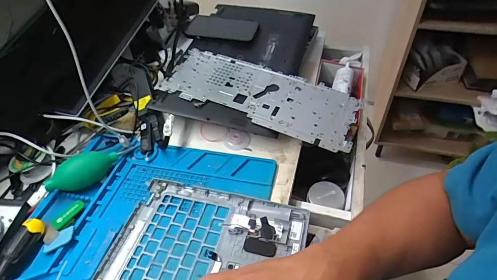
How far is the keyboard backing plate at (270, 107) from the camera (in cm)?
57.0
